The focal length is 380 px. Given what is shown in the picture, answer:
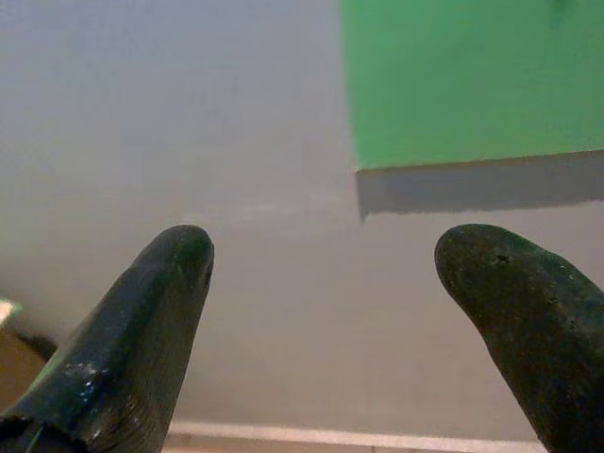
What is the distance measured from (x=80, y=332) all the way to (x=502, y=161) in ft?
0.967

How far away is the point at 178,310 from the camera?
75 millimetres

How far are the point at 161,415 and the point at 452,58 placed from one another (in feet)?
0.826

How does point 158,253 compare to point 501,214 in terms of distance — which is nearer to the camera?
point 158,253

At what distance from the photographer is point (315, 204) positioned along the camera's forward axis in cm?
34.0

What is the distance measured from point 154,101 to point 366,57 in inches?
6.64

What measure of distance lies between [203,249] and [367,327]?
37.7 cm

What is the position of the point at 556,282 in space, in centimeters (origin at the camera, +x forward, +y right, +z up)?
(6.8, 4.5, -1.1)

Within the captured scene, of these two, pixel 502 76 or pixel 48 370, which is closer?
pixel 48 370

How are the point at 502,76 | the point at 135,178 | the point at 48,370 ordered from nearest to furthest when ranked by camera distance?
the point at 48,370 < the point at 502,76 < the point at 135,178

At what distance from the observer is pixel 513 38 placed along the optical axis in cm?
22.9

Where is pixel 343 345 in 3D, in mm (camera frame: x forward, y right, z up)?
(476, 51, -154)

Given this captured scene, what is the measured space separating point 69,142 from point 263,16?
215 mm

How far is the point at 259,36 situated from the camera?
0.847 ft

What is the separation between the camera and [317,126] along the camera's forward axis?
0.955 ft

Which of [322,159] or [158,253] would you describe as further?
[322,159]

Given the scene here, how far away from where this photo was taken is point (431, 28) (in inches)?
9.14

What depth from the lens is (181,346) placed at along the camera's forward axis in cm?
7.6

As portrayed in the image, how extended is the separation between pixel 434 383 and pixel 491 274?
0.488 m

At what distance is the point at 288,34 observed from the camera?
0.831ft

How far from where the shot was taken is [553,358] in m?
0.065

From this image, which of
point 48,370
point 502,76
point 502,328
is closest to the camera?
point 48,370

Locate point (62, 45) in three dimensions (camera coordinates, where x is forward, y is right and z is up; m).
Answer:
(0.285, -0.179, 0.132)
